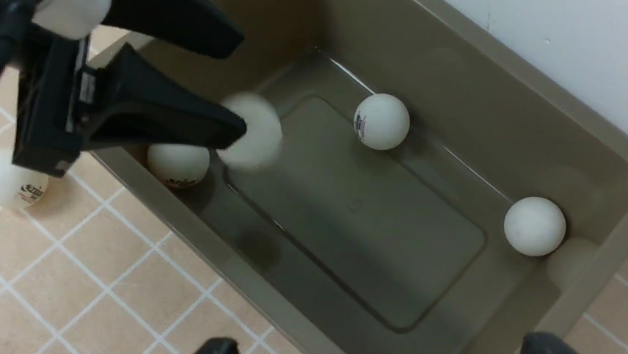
The surface at [31, 145] and the surface at [226, 146] sit about 3.6 in from each other.
The camera sees the surface at [567, 76] at a depth of 16.2 in.
Of the surface at [31, 145] and the surface at [504, 31], the more distant from the viewpoint is the surface at [504, 31].
The surface at [583, 167] sits 16.4 in from the camera.
The surface at [494, 48] appears at a camera distance of 16.6 in.
The surface at [189, 23] lies at a distance from the surface at [504, 31] of about 8.0 in.
